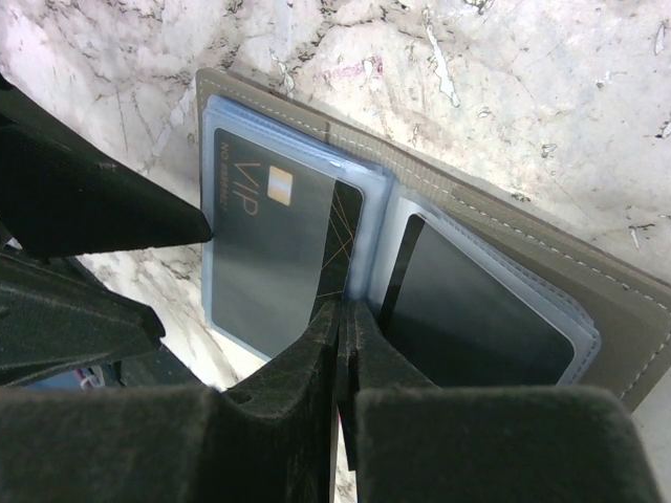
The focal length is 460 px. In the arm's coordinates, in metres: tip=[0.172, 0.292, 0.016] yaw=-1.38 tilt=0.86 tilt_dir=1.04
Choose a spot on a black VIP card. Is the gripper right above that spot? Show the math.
Black VIP card: pixel (289, 209)
Going straight down, the gripper lands at: (360, 302)
Error right in the picture: about -0.014 m
Error up in the picture: about 0.033 m
Picture right, in the arm's axes = (cos(yaw), sin(yaw)) = (cos(-1.38), sin(-1.38)) = (0.190, -0.982)
Picture up, in the arm's axes = (-sin(yaw), cos(yaw)) = (0.982, 0.190)
Move = error right * picture right + error up * picture up = -0.014 * (0.190, -0.982) + 0.033 * (0.982, 0.190) = (0.030, 0.020) m
New position = tip + move = (0.172, 0.292) + (0.030, 0.020) = (0.202, 0.312) m
Distance to move = sqrt(0.030^2 + 0.020^2) = 0.036 m
Lined up (within 0.02 m)? 0.036 >= 0.02, so no
